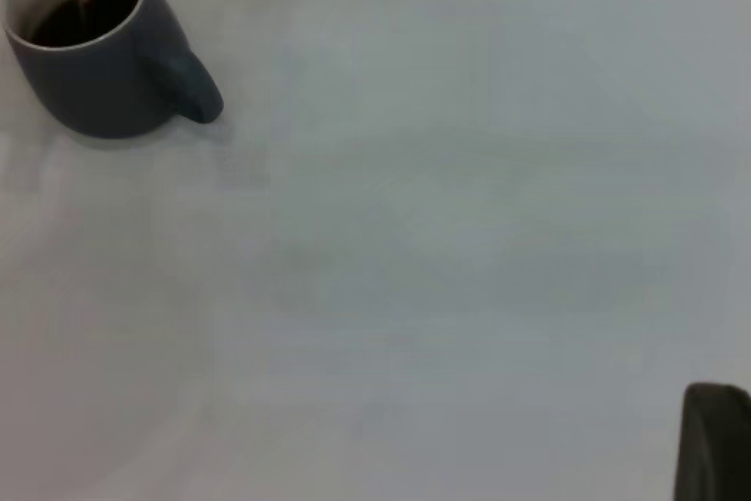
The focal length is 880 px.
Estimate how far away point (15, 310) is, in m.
0.508
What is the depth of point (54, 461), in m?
0.467
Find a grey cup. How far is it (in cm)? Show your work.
Location: (99, 67)
Opposite edges: (34, 92), (172, 11)
Span in the image = sqrt((172 - 34)^2 + (92 - 11)^2) = 160 px
Physical span ≈ 9.8 cm
Depth = focal length * physical span / span in the image = 880 * 9.8 / 160 = 53.9 cm
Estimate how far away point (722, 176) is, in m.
0.564
